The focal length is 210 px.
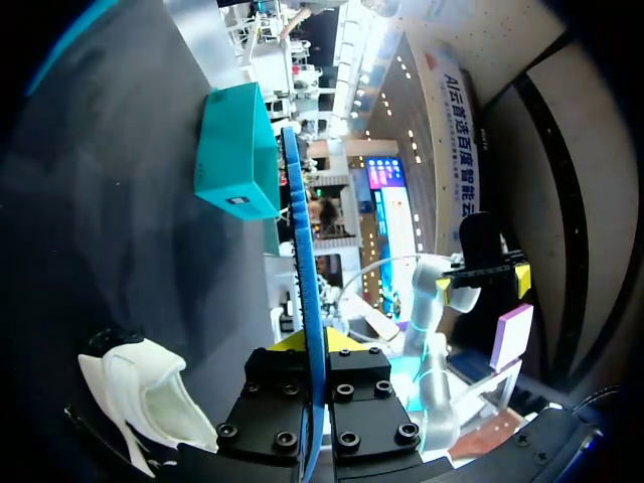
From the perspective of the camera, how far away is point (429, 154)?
215.15 inches

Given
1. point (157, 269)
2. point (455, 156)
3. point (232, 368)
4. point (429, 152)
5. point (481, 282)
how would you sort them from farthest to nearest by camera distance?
point (429, 152)
point (455, 156)
point (232, 368)
point (157, 269)
point (481, 282)

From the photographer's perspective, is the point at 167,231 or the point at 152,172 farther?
the point at 167,231

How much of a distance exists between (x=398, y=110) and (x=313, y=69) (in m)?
3.308

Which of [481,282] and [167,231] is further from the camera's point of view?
[167,231]

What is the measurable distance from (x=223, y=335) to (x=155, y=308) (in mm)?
262

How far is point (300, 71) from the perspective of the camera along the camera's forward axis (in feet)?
13.335

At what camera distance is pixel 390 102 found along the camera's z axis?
590.6 centimetres

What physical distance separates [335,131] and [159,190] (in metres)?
7.697

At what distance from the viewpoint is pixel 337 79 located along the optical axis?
4.980 metres

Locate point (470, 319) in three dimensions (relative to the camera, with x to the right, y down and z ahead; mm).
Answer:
(4259, 2071, 4694)

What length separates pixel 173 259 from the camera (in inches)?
12.15

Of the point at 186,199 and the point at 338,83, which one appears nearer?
the point at 186,199

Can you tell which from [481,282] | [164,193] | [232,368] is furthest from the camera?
[232,368]

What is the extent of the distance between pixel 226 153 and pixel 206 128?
0.351 feet

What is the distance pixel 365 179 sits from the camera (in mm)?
7103

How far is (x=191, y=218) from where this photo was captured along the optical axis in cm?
38.0

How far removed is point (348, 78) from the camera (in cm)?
504.7

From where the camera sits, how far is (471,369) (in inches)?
127.71

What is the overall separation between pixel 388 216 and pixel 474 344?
5020 millimetres

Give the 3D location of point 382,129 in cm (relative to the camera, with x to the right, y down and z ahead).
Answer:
(227.5, -427.0, 668.6)

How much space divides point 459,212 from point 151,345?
22.132 ft

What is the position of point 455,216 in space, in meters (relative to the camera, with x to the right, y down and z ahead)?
(3.953, -0.870, 5.307)
